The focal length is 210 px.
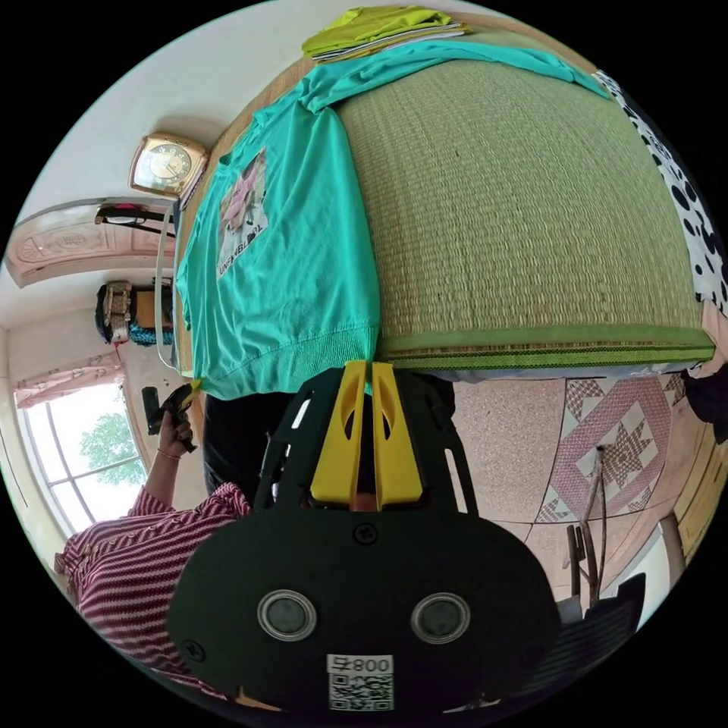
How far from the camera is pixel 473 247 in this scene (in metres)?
0.136

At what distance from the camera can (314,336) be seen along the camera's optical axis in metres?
0.213

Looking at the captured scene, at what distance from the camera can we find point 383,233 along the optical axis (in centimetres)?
17.5

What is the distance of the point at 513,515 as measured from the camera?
1.928ft

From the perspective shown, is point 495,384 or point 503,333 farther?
point 495,384

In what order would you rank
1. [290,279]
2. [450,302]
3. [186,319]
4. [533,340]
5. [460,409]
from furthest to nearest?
[460,409] > [186,319] > [290,279] > [450,302] > [533,340]

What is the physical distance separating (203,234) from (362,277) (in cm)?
58.1

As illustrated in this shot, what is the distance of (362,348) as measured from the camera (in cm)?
18.0

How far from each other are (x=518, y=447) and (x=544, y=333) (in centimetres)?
64.7

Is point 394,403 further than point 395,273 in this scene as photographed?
No

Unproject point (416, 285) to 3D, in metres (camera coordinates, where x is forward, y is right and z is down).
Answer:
(0.165, 0.042, -0.070)

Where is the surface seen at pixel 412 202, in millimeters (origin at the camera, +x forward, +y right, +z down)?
(155, 42, -153)

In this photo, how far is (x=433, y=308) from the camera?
0.159 metres

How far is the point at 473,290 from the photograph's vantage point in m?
0.141

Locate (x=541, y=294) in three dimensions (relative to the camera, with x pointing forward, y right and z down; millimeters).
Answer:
(114, 125, -54)

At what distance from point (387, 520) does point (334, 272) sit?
203 millimetres

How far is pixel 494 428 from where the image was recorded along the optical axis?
605mm

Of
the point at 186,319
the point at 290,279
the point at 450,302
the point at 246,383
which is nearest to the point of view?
the point at 450,302

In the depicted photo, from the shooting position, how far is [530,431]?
53.8cm

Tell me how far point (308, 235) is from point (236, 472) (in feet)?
1.494

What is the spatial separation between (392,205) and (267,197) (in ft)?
0.741

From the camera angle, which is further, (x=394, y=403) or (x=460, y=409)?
(x=460, y=409)

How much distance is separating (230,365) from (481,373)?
36.6 centimetres
